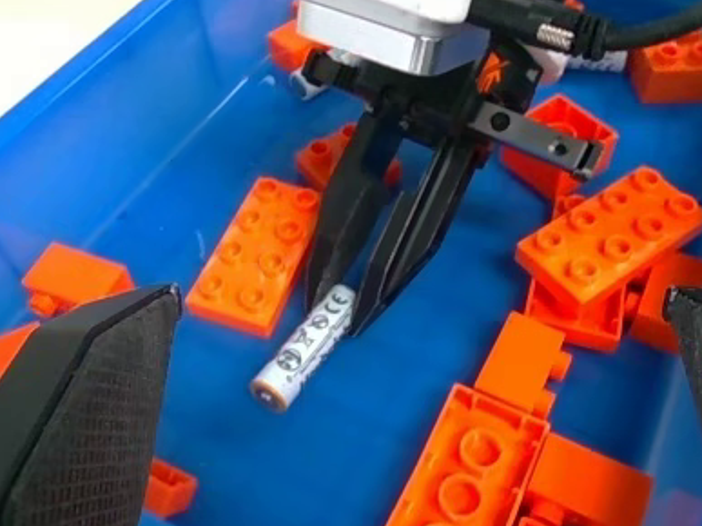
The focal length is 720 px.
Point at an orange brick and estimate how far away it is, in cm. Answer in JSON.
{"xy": [240, 292], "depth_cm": 23.1}
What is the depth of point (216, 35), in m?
0.285
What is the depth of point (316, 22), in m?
0.178
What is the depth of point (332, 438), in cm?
21.3
